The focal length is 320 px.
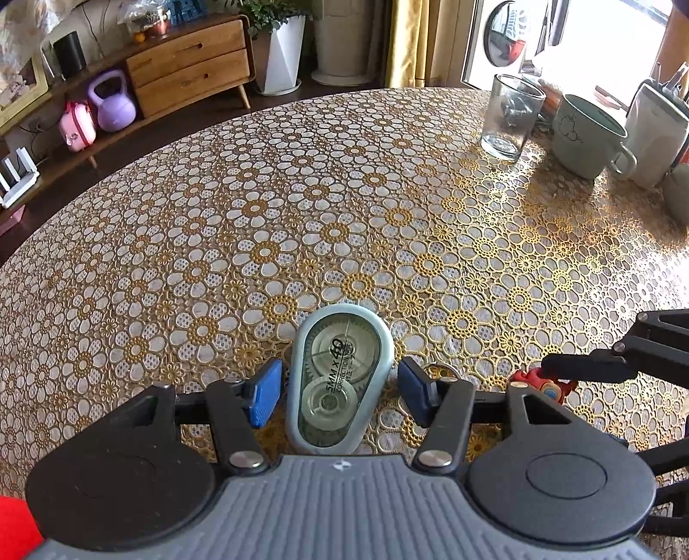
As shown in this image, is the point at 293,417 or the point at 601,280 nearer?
the point at 293,417

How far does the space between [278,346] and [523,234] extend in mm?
199

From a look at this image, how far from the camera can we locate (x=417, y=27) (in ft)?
3.52

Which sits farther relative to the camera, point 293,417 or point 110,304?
point 110,304

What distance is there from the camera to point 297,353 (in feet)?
0.49

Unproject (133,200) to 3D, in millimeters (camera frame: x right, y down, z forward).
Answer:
(-193, -80, 248)

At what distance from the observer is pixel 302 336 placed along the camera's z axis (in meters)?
0.15

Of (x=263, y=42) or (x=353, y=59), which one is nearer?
(x=263, y=42)

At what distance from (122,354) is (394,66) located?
1513 mm

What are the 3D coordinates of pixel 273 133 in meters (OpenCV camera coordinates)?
(-0.069, -0.154, 0.295)

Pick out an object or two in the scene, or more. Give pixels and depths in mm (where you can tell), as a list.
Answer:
- flowered tablecloth [302,216]: 230 mm
- pale green mug [586,134]: 230 mm
- toy [538,381]
- pale blue correction tape dispenser [340,379]: 146 mm
- clear drinking glass [510,116]

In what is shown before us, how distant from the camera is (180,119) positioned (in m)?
1.27

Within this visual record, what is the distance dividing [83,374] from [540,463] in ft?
0.79

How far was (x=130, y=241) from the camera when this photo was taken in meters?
0.22

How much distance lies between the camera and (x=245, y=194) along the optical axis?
0.24 m

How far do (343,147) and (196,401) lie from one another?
0.834 ft

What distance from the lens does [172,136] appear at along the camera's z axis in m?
1.20

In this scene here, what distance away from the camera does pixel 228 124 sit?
312 millimetres
